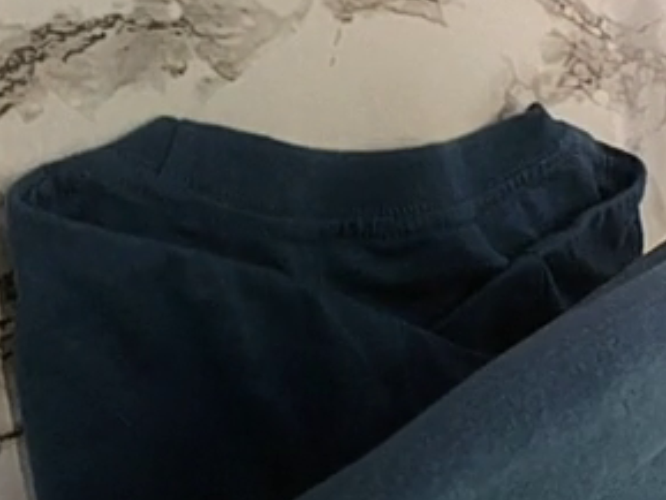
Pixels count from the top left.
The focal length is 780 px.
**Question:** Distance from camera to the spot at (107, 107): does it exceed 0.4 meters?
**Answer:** no

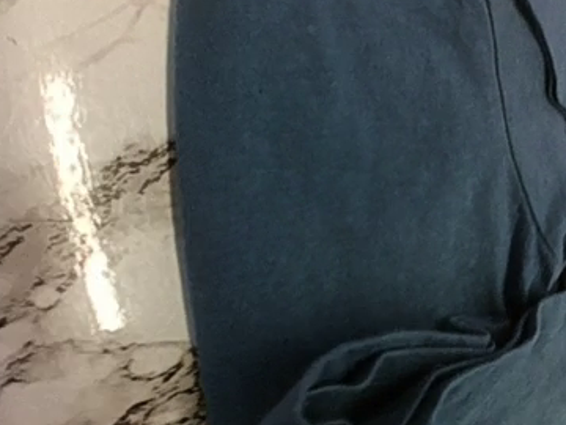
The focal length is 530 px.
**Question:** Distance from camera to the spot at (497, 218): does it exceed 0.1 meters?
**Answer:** yes

